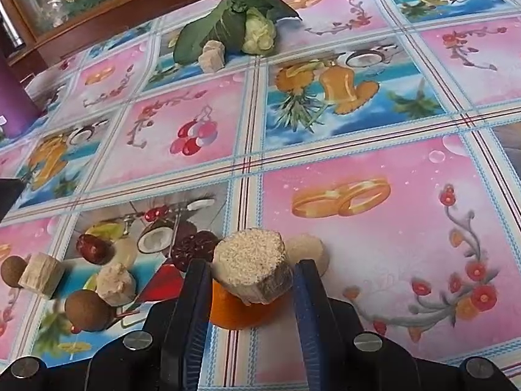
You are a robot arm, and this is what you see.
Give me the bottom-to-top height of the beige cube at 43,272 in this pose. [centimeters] 2.2 centimetres
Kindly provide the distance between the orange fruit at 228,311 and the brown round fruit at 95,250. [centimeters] 11.1 centimetres
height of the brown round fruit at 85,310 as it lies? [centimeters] 2.0 centimetres
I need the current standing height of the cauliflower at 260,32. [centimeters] 3.7 centimetres
